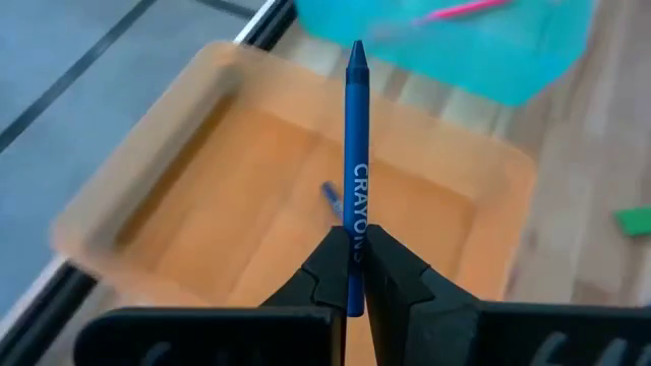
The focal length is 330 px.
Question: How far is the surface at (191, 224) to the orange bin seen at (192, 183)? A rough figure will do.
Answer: 4 centimetres.

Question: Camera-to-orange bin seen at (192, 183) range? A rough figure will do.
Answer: 28 centimetres.

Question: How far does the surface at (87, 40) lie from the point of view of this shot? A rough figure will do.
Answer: 161 centimetres.

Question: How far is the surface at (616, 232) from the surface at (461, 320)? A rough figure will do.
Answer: 30 centimetres.

